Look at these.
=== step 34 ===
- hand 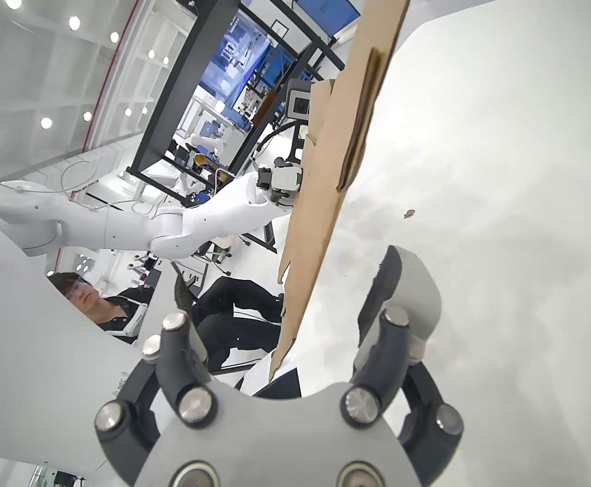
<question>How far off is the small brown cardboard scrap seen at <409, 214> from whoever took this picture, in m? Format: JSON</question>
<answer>{"answer_m": 0.274}</answer>
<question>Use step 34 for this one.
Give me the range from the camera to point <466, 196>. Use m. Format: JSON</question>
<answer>{"answer_m": 0.222}</answer>
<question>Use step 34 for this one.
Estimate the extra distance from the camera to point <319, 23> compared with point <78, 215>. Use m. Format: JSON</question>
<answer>{"answer_m": 3.009}</answer>
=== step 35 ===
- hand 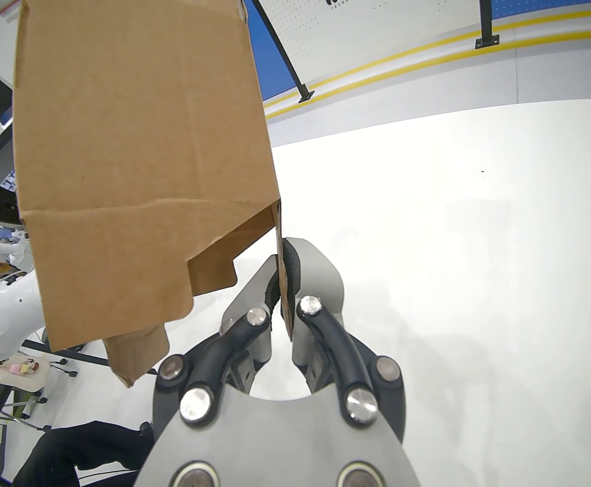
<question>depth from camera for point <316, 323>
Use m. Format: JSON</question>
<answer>{"answer_m": 0.075}</answer>
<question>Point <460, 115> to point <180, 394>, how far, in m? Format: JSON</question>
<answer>{"answer_m": 0.482}</answer>
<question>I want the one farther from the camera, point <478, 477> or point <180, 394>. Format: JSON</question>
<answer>{"answer": "point <478, 477>"}</answer>
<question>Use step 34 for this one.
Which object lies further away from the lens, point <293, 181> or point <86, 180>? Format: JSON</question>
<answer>{"answer": "point <86, 180>"}</answer>
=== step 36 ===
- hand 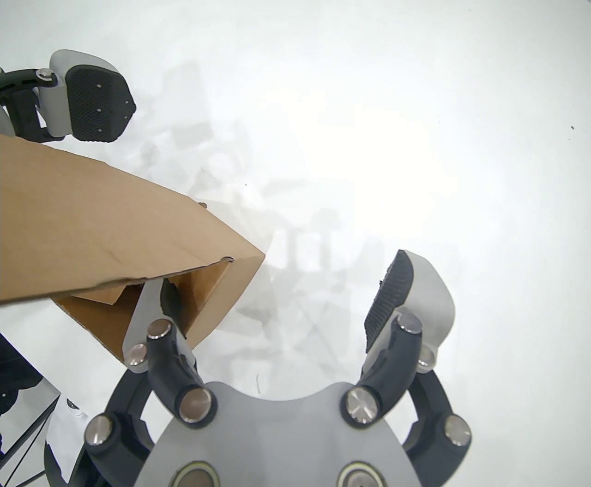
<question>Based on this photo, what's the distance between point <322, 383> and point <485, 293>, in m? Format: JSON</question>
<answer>{"answer_m": 0.151}</answer>
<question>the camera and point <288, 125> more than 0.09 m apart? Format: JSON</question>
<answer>{"answer": true}</answer>
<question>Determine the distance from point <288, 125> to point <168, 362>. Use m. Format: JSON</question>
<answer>{"answer_m": 0.182}</answer>
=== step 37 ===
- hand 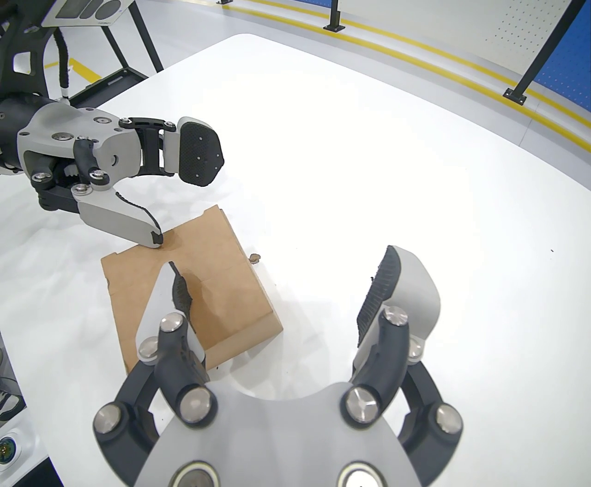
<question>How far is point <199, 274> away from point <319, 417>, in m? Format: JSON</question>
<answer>{"answer_m": 0.095}</answer>
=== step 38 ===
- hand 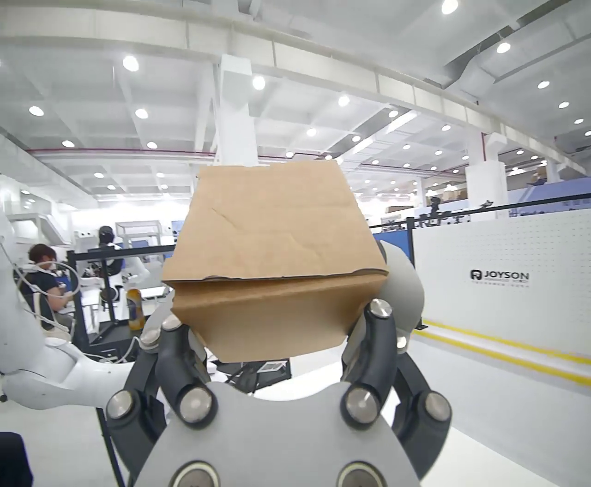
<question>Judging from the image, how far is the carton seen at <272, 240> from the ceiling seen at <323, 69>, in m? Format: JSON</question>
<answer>{"answer_m": 4.665}</answer>
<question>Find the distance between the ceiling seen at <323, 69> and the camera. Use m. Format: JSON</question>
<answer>{"answer_m": 3.582}</answer>
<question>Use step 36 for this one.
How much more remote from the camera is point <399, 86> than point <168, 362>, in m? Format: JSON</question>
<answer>{"answer_m": 0.098}</answer>
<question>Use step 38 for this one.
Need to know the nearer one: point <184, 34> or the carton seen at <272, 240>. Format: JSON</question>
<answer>{"answer": "carton seen at <272, 240>"}</answer>
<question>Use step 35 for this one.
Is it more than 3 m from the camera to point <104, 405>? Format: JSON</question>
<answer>{"answer": false}</answer>
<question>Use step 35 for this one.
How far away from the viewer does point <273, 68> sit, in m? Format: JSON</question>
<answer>{"answer_m": 2.146}</answer>
